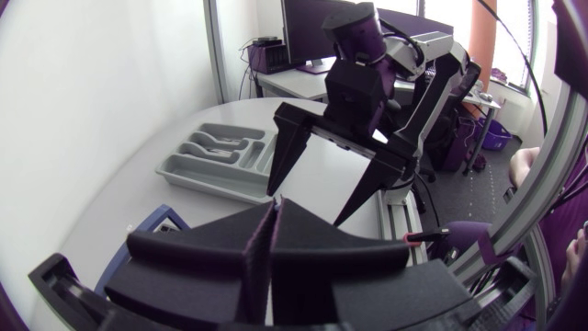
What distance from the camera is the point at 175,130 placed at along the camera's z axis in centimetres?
83.1

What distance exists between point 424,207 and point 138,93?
181.7cm

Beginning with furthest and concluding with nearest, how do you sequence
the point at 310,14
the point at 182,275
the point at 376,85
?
the point at 310,14 > the point at 376,85 > the point at 182,275

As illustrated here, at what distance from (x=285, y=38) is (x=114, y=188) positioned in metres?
1.17

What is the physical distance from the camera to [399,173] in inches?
6.68

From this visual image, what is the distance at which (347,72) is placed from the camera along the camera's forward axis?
0.525 feet

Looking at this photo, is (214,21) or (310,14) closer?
(214,21)

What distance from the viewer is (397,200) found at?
0.41 meters

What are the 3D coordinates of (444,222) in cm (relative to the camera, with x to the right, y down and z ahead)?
(111.2, 51.1, 108.2)

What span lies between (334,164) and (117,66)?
0.87m

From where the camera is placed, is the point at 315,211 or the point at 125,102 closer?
the point at 315,211

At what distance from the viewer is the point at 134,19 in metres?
0.57

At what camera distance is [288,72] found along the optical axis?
1.41 m

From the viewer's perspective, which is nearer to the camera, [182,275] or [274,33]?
[182,275]

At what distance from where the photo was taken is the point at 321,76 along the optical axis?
129.0 cm

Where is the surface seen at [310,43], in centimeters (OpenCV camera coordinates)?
(15.9, -68.7, 122.0)

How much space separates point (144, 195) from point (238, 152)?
329 mm

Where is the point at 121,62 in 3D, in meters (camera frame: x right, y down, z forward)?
(-0.643, -0.341, 0.577)

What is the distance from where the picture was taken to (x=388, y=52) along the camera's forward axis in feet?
0.62

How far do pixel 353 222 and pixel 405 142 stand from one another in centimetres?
21.0

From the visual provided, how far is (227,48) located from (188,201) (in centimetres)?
129.4

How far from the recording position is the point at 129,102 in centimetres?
65.9

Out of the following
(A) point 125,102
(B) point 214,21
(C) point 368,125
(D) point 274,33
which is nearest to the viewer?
(C) point 368,125
